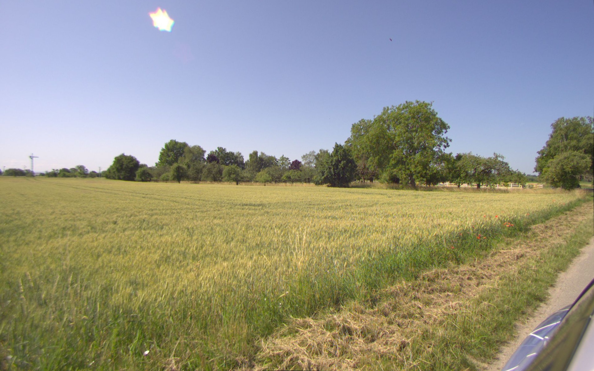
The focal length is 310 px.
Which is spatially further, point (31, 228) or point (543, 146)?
point (543, 146)

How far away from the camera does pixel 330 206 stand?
16.5 m

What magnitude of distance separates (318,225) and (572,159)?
44948 millimetres

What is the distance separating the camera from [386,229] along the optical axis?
7.16 meters

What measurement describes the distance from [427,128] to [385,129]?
6385mm

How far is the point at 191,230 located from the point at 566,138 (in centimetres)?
7824

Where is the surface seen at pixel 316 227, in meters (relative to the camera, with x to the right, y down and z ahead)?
(0.58, 1.06, 7.40)

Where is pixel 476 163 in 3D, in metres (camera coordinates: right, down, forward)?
(26.14, -2.56, 43.69)

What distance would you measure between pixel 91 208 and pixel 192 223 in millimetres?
7566

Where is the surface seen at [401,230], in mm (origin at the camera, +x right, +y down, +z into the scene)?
(2527, 1083, 7134)

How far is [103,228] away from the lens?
27.9 ft

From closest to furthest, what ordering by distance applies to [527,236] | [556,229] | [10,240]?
[10,240]
[527,236]
[556,229]

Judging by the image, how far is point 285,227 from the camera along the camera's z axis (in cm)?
821

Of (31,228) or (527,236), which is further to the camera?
(31,228)

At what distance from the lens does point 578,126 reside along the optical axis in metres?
61.0

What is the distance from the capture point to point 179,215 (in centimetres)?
1143

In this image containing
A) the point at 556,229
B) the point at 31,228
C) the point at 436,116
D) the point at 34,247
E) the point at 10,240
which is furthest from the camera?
the point at 436,116

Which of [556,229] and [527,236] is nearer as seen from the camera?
[527,236]

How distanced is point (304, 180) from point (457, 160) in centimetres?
3924

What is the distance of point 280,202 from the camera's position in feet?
63.4

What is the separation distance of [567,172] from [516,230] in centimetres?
4229

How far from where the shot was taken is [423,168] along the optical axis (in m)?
46.9

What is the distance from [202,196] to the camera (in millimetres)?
24715
